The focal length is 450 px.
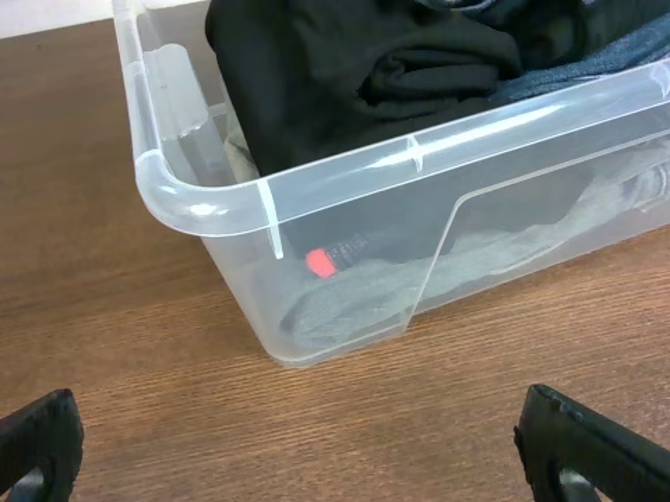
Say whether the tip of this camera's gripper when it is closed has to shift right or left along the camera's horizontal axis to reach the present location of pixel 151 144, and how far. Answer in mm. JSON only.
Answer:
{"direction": "left", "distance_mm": 49}

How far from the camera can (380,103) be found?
20.1cm

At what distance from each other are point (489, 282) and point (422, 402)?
0.072m

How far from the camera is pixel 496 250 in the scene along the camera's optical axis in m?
0.214

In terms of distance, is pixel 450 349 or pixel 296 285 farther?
pixel 450 349

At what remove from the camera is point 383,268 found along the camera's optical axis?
0.603 feet

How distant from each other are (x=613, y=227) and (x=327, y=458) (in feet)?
0.622

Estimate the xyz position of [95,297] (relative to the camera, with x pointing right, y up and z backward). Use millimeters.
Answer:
(-146, -28, -265)

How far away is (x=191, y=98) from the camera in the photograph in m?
0.216

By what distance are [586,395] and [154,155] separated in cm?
21.5

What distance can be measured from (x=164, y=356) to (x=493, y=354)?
172 millimetres

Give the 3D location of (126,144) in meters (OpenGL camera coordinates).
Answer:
(-0.172, 0.088, -0.362)

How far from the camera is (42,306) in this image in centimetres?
26.3

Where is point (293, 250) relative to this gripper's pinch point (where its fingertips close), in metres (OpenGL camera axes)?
(-0.007, 0.034, -0.056)

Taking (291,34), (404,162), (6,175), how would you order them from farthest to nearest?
1. (6,175)
2. (291,34)
3. (404,162)

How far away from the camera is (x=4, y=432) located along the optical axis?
0.069 m

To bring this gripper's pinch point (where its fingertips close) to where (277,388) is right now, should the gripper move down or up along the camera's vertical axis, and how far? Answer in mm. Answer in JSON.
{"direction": "down", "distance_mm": 35}

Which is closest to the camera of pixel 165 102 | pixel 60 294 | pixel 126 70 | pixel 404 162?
pixel 404 162

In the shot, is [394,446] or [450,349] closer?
[394,446]

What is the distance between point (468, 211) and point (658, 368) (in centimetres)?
13.7

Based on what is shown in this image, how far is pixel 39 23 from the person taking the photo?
0.505 metres

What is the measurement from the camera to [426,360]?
0.233 meters

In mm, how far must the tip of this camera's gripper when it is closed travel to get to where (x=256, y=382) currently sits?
142

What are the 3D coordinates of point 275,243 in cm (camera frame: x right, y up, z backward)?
(-1.9, 0.2, -14.0)

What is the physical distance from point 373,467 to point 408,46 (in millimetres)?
187

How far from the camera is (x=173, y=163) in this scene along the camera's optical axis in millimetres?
143

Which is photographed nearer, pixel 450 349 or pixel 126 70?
pixel 126 70
